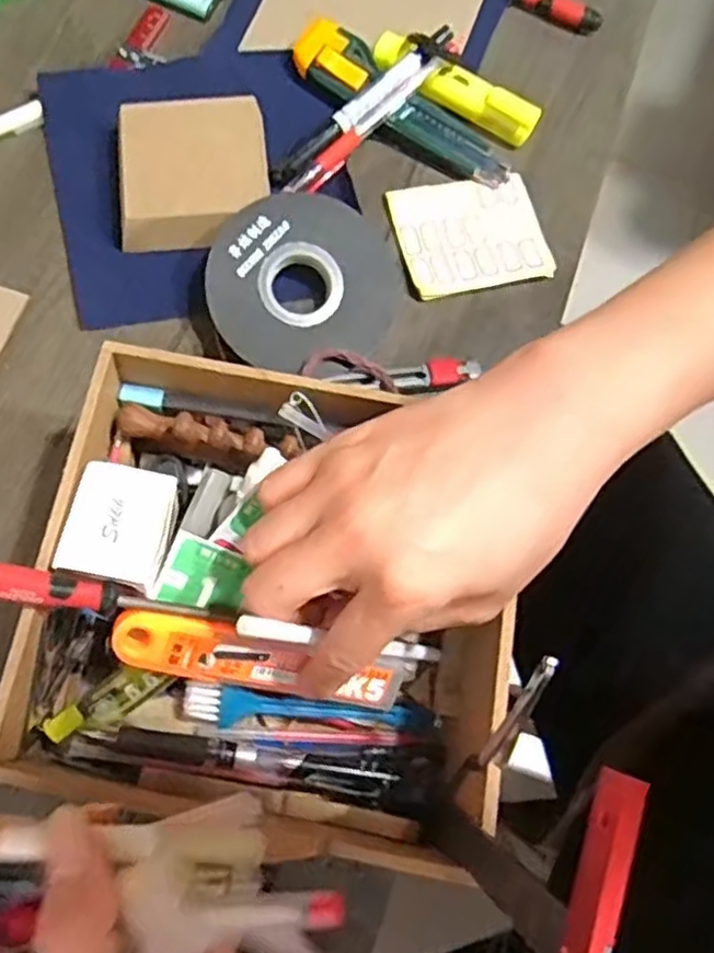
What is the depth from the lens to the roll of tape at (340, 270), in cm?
44.3
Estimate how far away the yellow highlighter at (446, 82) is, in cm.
49.0
